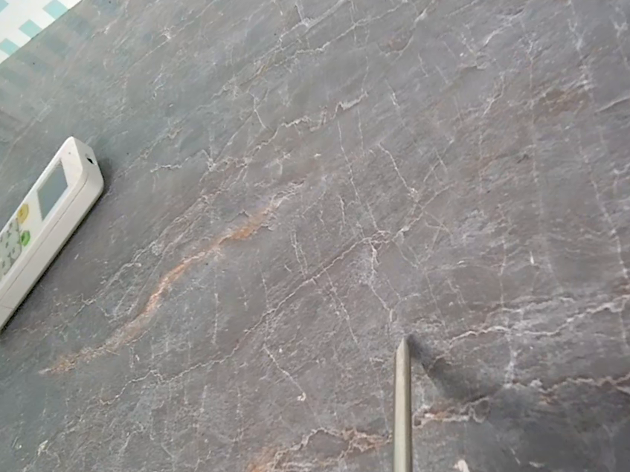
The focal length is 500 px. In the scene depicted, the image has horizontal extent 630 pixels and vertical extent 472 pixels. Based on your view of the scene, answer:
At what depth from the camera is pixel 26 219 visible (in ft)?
1.164

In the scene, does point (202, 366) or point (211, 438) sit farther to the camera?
point (202, 366)

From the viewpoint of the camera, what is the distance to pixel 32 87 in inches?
21.26

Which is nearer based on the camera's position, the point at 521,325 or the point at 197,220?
the point at 521,325

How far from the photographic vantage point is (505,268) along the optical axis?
137mm

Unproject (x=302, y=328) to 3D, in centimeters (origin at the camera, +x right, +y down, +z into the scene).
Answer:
(-0.3, 3.2, 18.2)

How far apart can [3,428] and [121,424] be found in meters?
0.116

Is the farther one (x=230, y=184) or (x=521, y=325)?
(x=230, y=184)

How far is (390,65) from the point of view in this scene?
0.208m

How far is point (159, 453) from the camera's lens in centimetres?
20.7

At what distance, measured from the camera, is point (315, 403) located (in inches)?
6.47

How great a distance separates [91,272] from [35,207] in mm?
74

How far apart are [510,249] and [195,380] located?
5.39 inches

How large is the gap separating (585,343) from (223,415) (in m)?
0.133

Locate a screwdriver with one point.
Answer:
[402, 450]

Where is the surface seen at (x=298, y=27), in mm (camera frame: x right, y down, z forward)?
(-5, -96, 266)

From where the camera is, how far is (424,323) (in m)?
0.148

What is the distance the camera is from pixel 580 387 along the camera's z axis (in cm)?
11.1
